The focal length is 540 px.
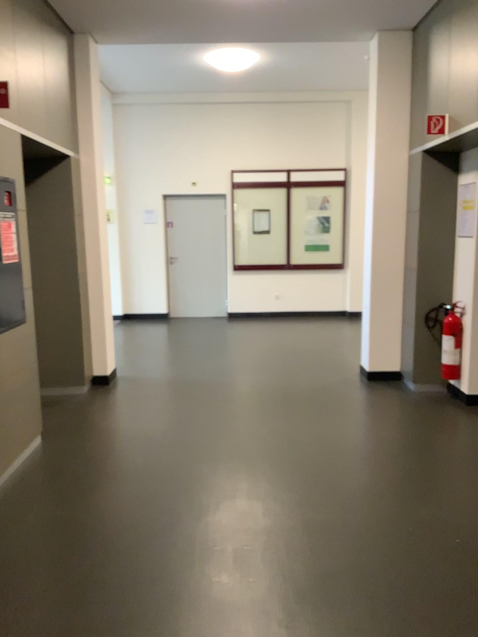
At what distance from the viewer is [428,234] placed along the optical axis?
4.57 meters

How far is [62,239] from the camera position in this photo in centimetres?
459

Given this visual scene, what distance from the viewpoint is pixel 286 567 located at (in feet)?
7.62

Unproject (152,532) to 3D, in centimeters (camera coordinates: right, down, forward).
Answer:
(-43, 104, 259)

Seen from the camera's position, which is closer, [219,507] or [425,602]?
[425,602]

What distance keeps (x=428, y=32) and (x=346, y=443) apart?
3.26 m

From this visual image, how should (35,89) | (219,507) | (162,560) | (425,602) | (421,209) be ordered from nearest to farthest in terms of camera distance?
(425,602) < (162,560) < (219,507) < (35,89) < (421,209)

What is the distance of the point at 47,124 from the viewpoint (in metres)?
4.02

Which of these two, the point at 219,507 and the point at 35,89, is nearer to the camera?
the point at 219,507

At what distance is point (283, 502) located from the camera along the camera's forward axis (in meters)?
2.86

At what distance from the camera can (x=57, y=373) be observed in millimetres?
4621

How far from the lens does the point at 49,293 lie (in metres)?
4.56

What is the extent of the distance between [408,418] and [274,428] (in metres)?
1.06

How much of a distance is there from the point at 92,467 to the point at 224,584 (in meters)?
1.39

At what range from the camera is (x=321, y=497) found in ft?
9.55

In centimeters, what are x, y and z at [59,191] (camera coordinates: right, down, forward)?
(-154, -107, 458)

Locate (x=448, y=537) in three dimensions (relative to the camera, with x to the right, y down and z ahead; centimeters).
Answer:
(98, 104, 253)

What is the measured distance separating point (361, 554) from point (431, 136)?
308cm

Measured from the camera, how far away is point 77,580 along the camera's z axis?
7.40ft

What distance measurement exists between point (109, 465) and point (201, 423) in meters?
0.89

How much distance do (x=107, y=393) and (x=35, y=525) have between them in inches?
85.1

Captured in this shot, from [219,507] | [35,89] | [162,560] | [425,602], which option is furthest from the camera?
[35,89]
